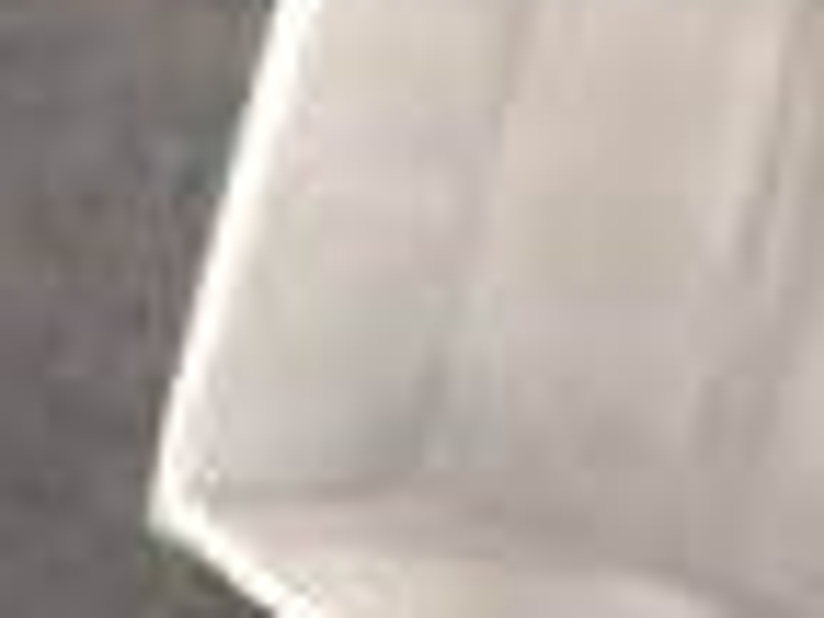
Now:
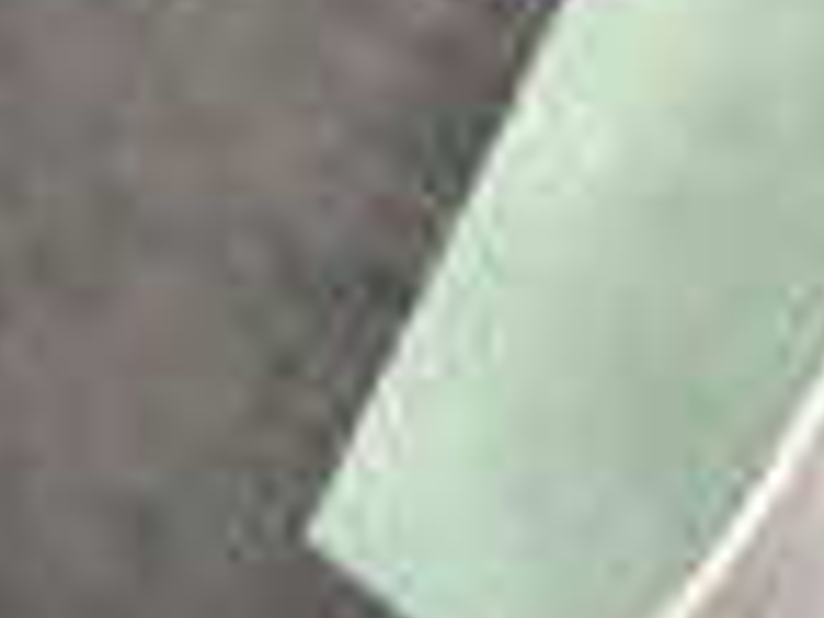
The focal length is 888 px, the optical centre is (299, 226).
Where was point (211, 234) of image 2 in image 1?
[153, 415]
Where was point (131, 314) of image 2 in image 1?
[95, 505]
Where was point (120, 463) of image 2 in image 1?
out of view
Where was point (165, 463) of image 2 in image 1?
out of view
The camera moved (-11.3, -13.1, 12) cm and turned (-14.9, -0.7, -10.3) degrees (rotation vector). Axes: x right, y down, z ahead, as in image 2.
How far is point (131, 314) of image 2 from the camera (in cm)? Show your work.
Match in image 1: (95, 505)
Lens distortion: too large to triangulate
Depth by eye ≈ 150.7 cm
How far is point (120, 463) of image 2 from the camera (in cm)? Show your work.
Match in image 1: out of view, so can't triangulate
Depth by eye ≈ 149.6 cm
